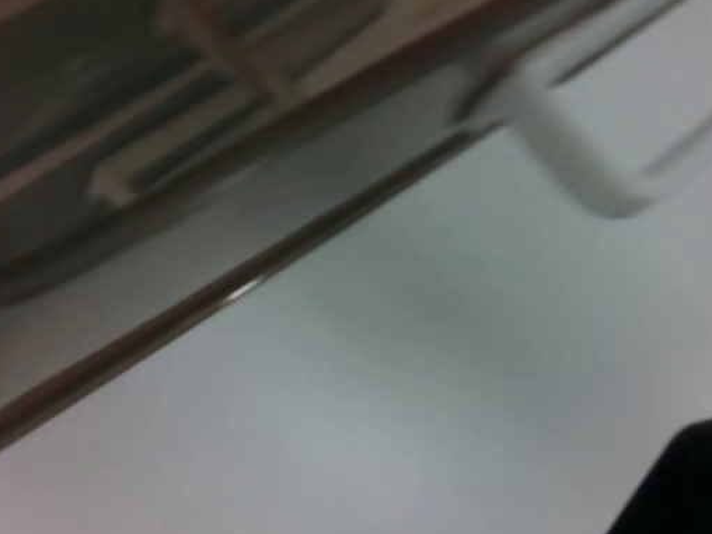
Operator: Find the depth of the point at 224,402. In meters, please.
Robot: Its depth is about 0.344 m.
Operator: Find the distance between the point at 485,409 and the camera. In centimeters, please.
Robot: I'd estimate 39.9 cm.
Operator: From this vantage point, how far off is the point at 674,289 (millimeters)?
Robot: About 477 mm.
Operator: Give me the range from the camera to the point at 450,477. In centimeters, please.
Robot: Roughly 38.0 cm.
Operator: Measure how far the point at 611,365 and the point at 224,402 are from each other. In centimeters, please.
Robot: I'd say 20.7 cm.
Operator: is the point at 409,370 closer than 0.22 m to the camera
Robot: no
